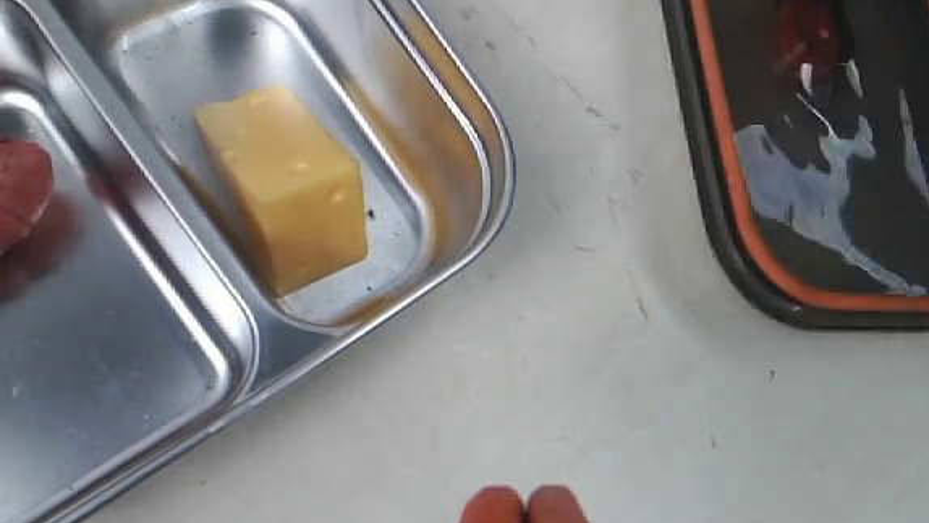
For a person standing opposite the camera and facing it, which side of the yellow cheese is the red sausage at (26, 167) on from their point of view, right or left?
right
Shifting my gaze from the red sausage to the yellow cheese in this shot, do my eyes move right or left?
right
